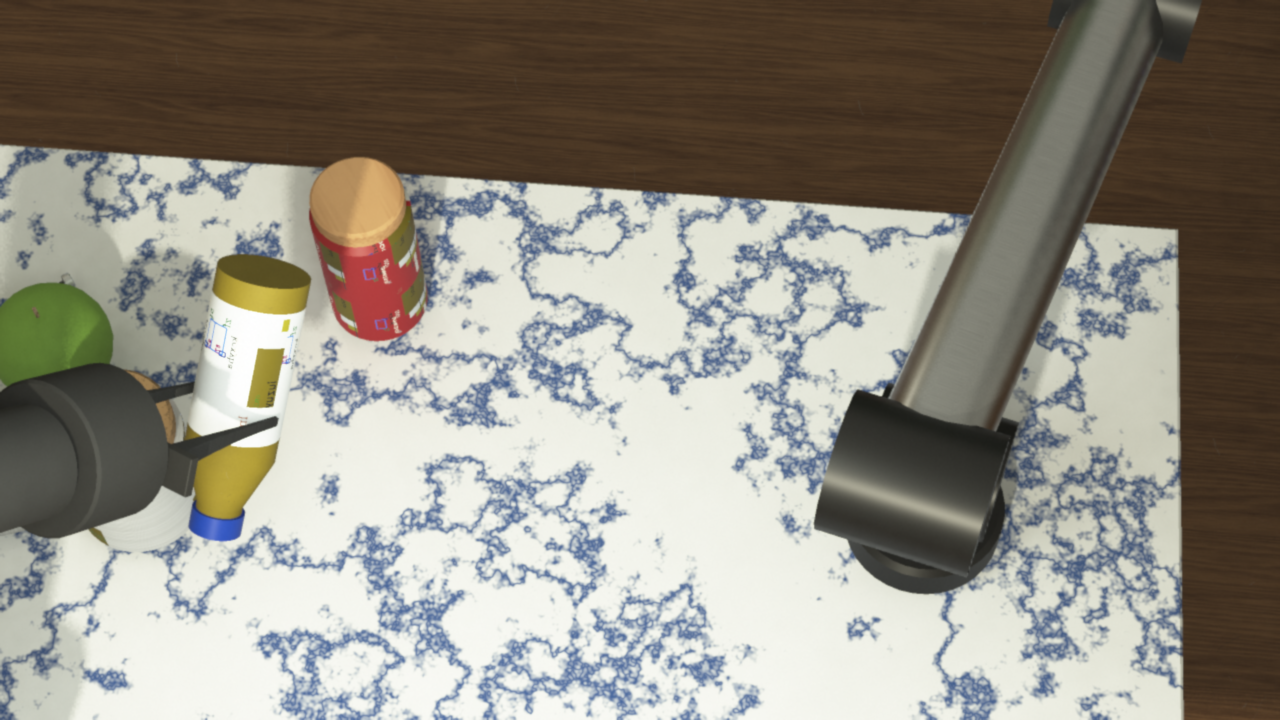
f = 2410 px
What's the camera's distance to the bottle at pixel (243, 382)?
1.30 meters.
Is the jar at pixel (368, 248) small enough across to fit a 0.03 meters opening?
No.
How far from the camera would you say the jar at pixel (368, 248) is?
1.50 meters.
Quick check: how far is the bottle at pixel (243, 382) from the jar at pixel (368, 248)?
0.22 meters.
